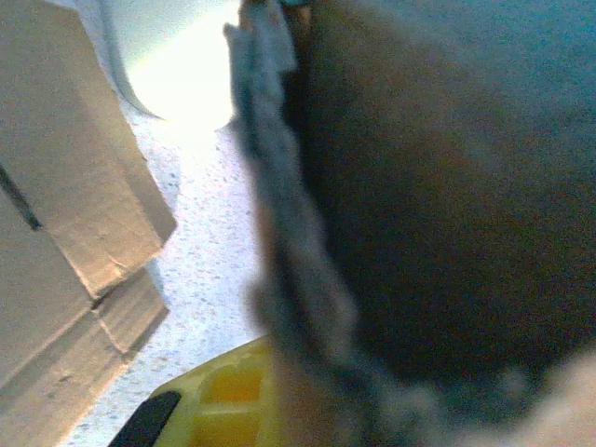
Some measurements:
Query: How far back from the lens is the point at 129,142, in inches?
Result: Looks like 10 inches.
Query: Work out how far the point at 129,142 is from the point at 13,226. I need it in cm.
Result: I'd say 10 centimeters.
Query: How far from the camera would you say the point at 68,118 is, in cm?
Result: 20 centimeters.
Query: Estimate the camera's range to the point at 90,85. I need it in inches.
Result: Depth: 9 inches.
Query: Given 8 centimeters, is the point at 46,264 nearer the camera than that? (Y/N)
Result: N
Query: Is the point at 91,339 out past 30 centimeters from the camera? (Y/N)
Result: N
